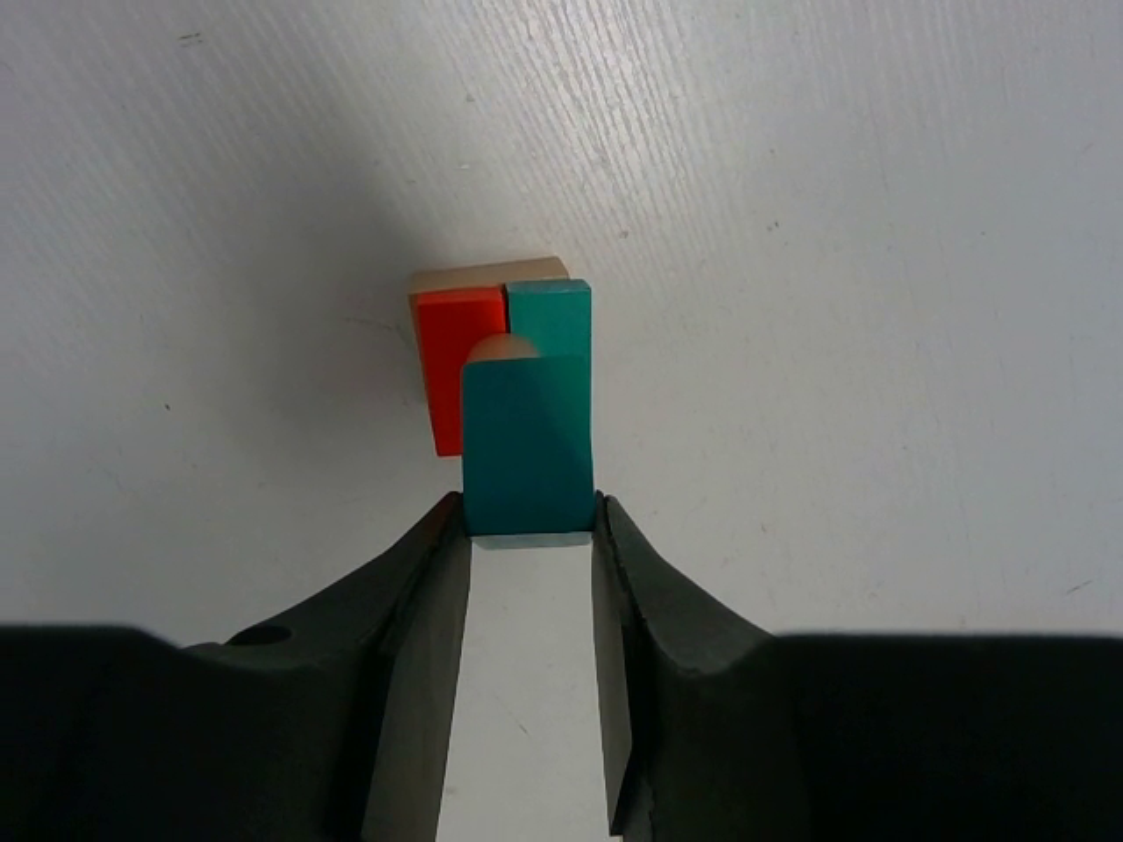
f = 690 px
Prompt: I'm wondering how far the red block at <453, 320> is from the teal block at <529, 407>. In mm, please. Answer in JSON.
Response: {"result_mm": 74}

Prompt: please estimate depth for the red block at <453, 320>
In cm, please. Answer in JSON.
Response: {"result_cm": 20.0}

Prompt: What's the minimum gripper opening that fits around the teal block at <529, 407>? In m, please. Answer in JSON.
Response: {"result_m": 0.025}

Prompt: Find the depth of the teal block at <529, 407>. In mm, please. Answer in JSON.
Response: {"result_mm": 135}

